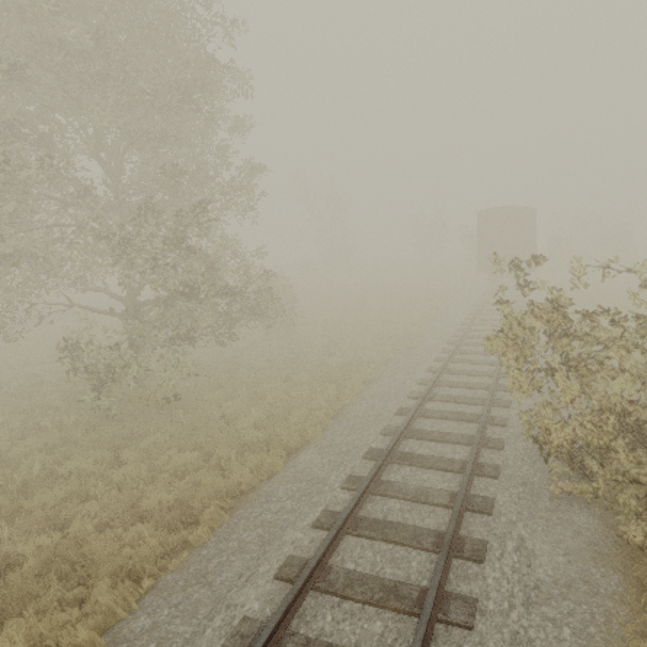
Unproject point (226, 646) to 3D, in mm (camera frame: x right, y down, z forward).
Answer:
(-987, 3394, 5402)

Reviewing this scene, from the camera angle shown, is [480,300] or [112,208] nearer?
[112,208]

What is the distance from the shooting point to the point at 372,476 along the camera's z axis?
316 inches

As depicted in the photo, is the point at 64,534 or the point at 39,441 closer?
the point at 64,534

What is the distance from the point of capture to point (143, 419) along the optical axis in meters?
13.0

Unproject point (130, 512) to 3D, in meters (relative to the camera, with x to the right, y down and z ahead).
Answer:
(-3.21, 3.16, 8.63)

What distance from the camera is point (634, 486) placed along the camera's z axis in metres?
6.34

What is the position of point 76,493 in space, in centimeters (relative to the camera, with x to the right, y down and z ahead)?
(-461, 317, 972)

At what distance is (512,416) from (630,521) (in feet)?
13.0

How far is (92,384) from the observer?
12.1 m

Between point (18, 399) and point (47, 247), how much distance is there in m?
4.78

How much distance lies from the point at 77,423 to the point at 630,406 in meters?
12.3

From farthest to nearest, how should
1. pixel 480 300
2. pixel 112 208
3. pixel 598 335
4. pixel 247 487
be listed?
pixel 480 300 > pixel 112 208 > pixel 247 487 > pixel 598 335

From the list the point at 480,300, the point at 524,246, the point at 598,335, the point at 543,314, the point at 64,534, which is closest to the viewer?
the point at 598,335

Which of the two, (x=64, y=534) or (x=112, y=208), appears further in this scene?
(x=112, y=208)

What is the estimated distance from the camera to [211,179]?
15568 mm

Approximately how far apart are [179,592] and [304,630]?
74.7 inches

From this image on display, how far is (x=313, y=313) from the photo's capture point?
83.9 ft

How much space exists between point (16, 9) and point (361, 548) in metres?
14.2

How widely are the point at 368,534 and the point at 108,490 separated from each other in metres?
5.34

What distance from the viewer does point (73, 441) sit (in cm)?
1216

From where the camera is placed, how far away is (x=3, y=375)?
58.3 feet
